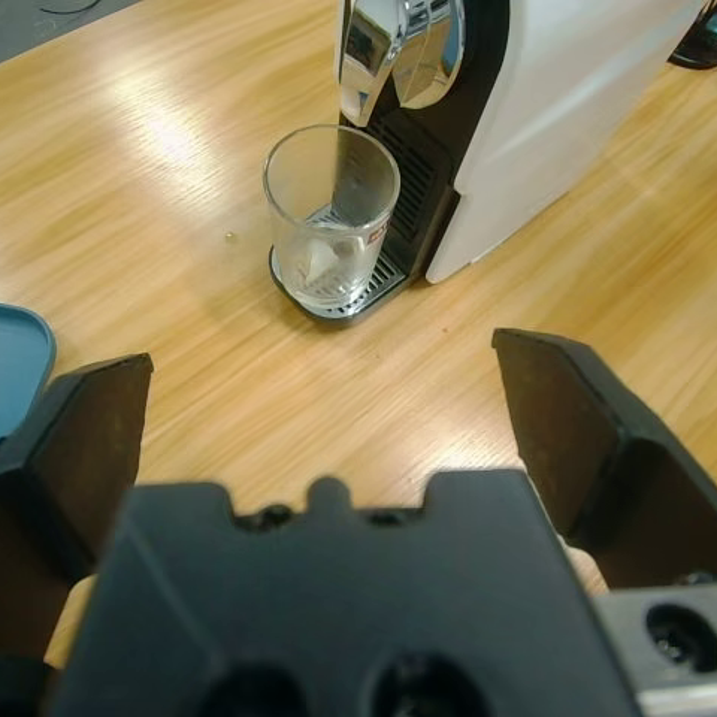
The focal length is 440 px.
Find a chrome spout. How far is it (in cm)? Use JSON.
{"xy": [404, 45], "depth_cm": 17.3}
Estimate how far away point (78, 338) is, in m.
0.31
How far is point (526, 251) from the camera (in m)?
0.36
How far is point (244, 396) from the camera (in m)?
0.30
